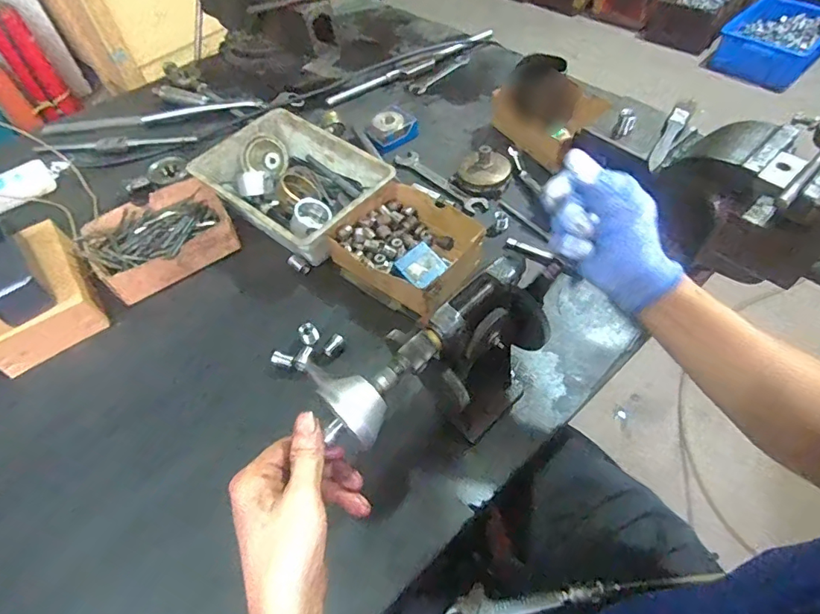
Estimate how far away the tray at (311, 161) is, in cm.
66.9
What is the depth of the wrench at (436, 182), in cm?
71.7
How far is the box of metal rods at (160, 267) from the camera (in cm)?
64.2
